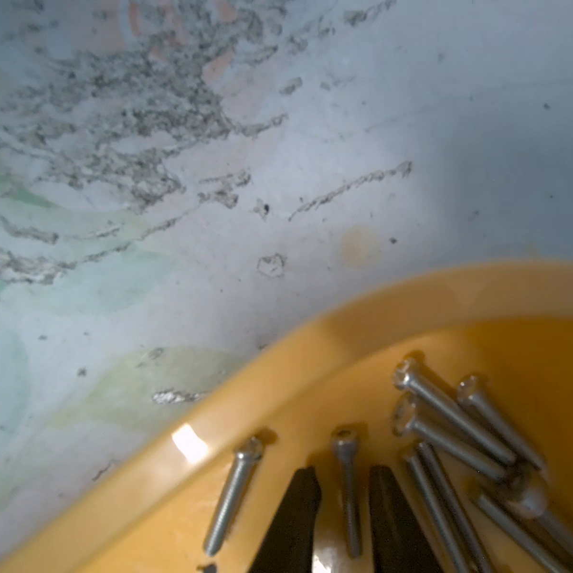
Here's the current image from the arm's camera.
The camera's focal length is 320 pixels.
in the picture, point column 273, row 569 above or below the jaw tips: Below.
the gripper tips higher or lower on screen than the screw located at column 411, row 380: Lower.
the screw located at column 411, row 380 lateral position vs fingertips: 0.8 inches to the right.
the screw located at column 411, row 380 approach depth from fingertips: 0.4 inches.
